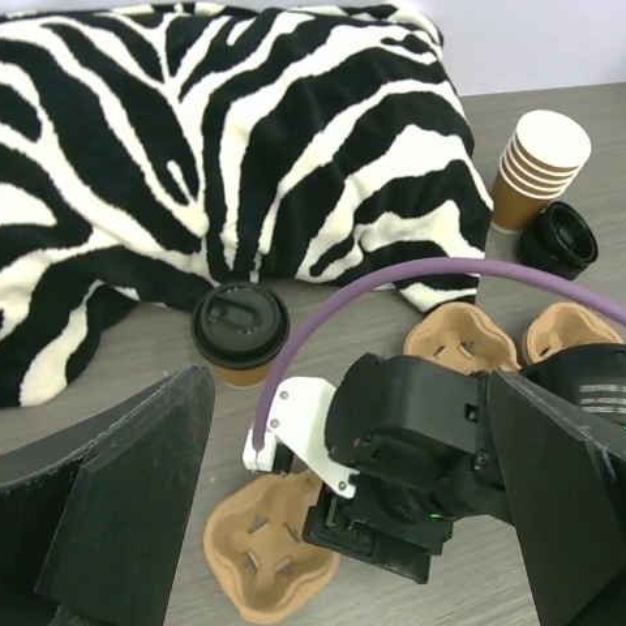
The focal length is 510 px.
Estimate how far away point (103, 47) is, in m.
0.482
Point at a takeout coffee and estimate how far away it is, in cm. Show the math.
Position in the image: (240, 330)
Opposite edges: (216, 365), (262, 286)
Size in the image = sqrt((262 - 216)^2 + (365 - 286)^2) = 91 px
Real size ≈ 8.4 cm
Depth = focal length * real size / size in the image = 510 * 8.4 / 91 = 47.1 cm
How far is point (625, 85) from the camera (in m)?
0.906
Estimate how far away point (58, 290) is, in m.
0.457
